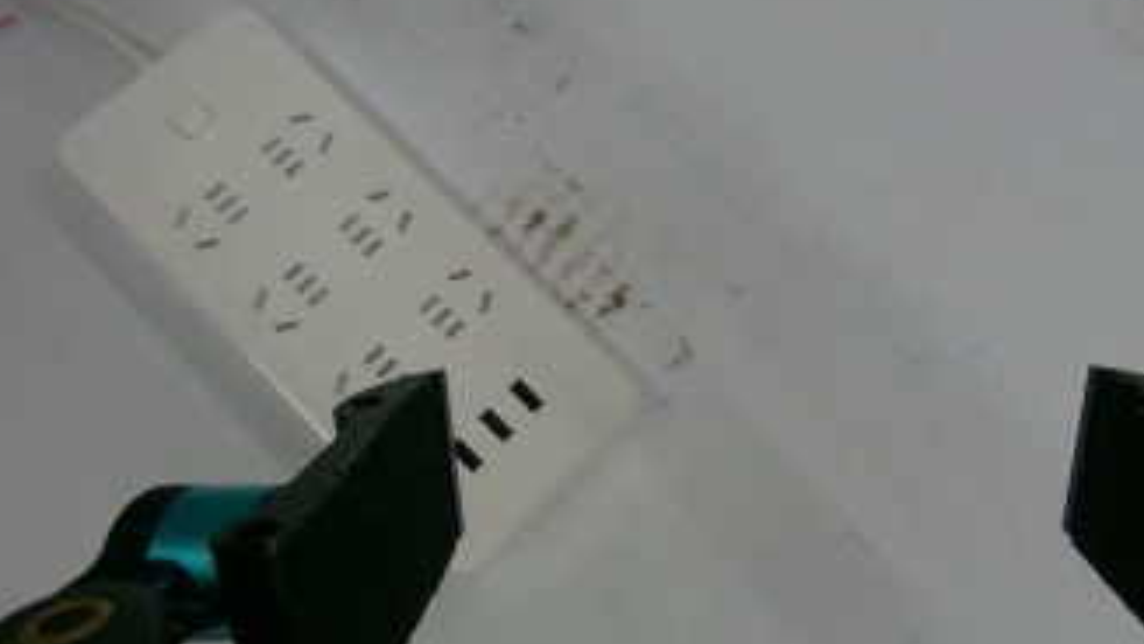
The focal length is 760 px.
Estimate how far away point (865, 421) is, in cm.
28.6
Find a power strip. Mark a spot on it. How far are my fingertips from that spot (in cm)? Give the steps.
Where the fingertips would meet: at (741, 407), depth ~ 11.2 cm
Power strip: at (316, 260), depth ~ 26.2 cm
Ahead = object depth - fingertip depth = 26.2 - 11.2 = 15.0 cm
Right of the fingertips ~ -13.5 cm
Down from the fingertips ~ -4.2 cm
Straight-line distance = sqrt(ahead**2 + right**2 + down**2) = sqrt(15.0**2 + (-13.5)**2 + (-4.2)**2) = 20.6 cm
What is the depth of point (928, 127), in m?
0.313
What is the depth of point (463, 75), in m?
0.309
